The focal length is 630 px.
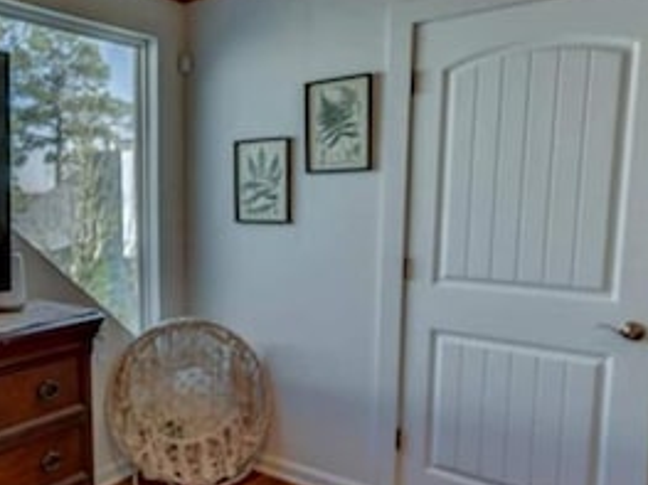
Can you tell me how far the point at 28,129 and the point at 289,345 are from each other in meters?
1.47

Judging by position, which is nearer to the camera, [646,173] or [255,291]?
[646,173]

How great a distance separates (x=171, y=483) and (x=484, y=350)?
1.37m

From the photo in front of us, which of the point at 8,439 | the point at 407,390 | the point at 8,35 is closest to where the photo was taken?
the point at 8,439

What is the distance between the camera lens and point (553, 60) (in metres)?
2.34

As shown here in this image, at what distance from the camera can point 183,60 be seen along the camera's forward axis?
2.96 m

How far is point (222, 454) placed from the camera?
2.72 m

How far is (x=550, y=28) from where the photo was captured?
2.33 meters

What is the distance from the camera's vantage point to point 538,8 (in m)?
2.34

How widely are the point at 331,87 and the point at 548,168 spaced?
841mm

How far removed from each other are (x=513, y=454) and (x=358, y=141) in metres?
1.27

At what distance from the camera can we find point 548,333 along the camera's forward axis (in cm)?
241

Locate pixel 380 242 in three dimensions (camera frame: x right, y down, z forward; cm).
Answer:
(18, 0, 265)

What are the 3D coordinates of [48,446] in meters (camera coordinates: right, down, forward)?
(-0.87, 0.65, 1.82)

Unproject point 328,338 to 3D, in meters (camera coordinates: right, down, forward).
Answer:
(-0.01, 0.41, 2.79)

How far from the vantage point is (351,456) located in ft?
9.13

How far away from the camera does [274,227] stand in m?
2.85

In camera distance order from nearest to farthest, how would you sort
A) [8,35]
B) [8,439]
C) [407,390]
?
[8,439], [8,35], [407,390]

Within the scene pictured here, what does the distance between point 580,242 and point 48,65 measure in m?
2.00

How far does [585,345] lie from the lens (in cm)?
236

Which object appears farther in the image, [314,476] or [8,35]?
[314,476]

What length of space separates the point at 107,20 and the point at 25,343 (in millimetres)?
1487

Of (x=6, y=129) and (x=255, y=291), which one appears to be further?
(x=255, y=291)
